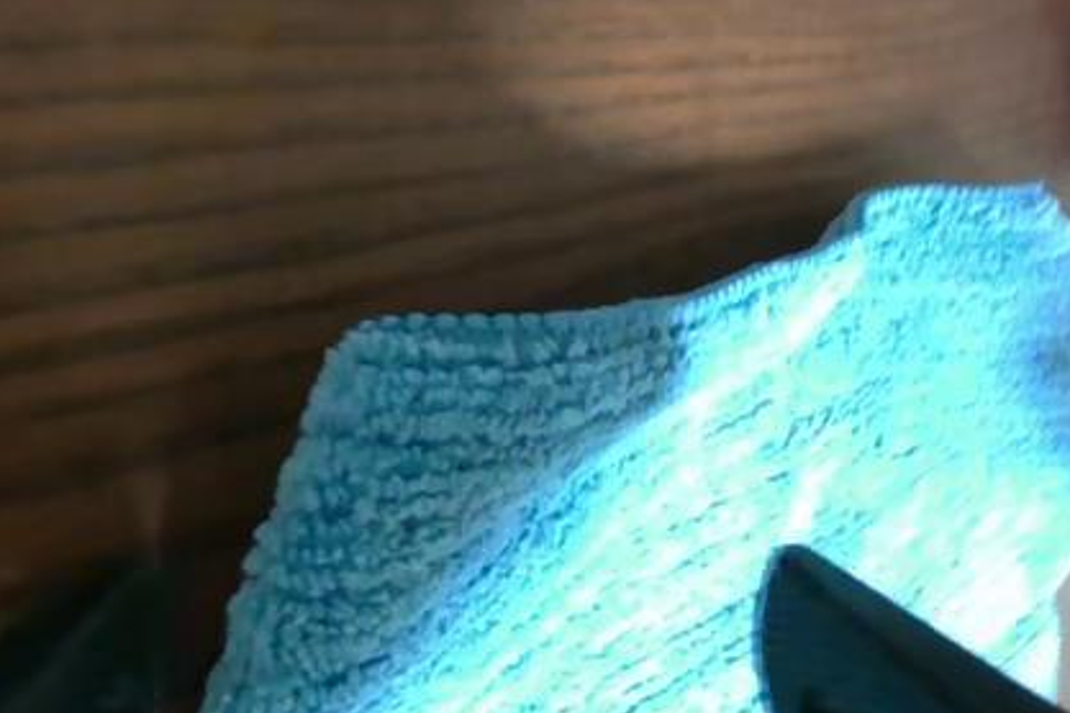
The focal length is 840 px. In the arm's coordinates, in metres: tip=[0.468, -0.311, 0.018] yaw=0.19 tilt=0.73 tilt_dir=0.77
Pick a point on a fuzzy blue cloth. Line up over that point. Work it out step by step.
Fuzzy blue cloth: at (558, 470)
Spot straight below the gripper: (405, 568)
Offset right in the picture ≈ 0.023 m
Offset up in the picture ≈ 0.009 m
Picture right, in the arm's axes = (cos(yaw), sin(yaw)) = (cos(0.19), sin(0.19)) = (0.982, 0.189)
Picture up, in the arm's axes = (-sin(yaw), cos(yaw)) = (-0.189, 0.982)
Move = offset right × picture right + offset up × picture up = 0.023 × (0.982, 0.189) + 0.009 × (-0.189, 0.982) = (0.021, 0.013) m
New position = tip + move = (0.468, -0.311) + (0.021, 0.013) = (0.489, -0.298) m
Length of the move = √(0.021² + 0.013²) = 0.025 m
Already lined up (within 0.02 m)? 0.025 ≥ 0.02, so no
